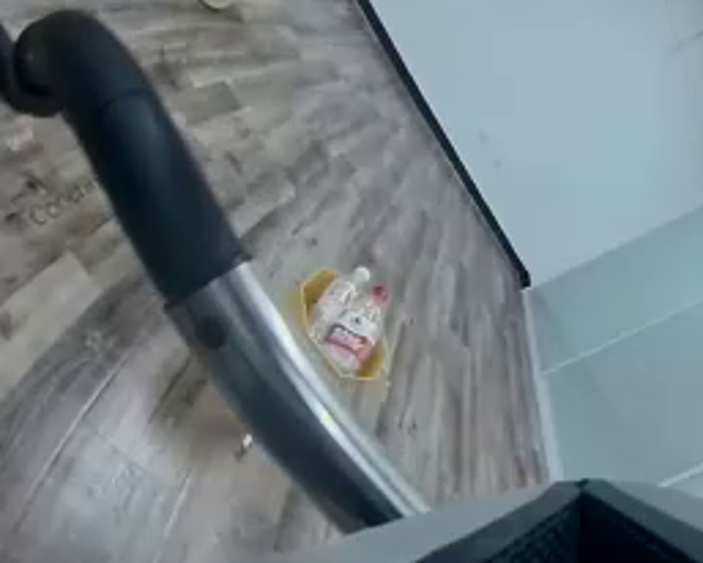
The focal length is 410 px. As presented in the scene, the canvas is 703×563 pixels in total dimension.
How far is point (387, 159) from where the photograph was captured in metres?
2.163

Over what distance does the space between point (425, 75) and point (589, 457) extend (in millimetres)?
2844

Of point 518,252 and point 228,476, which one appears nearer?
point 228,476

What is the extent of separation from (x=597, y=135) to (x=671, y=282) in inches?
52.99

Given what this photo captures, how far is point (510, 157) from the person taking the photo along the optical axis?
3050mm

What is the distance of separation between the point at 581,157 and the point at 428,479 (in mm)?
2767

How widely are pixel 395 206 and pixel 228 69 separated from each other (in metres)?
0.953

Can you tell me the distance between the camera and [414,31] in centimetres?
281.8

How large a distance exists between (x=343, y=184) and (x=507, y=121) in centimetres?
189.9

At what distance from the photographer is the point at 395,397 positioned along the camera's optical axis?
134.4 centimetres

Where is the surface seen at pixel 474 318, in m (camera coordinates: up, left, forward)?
(-0.206, -0.653, 2.223)

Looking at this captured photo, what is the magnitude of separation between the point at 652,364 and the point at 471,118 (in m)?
2.248

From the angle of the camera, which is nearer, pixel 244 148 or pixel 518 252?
pixel 244 148

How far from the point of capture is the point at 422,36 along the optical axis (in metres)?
2.820

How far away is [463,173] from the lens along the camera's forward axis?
323.7 cm

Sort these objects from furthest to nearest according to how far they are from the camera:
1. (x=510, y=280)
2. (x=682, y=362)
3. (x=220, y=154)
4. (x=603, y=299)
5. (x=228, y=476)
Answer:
(x=510, y=280), (x=603, y=299), (x=682, y=362), (x=220, y=154), (x=228, y=476)

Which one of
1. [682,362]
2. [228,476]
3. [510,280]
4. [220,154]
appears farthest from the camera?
[510,280]

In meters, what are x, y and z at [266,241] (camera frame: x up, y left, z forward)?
(0.104, 0.229, 1.209)

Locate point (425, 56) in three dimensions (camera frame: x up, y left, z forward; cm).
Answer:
(165.6, -41.6, 288.4)

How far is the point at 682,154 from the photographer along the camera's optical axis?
2526mm

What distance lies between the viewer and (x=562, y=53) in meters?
2.529

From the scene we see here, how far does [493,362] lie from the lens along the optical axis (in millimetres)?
2150

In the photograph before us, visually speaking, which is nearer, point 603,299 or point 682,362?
point 682,362
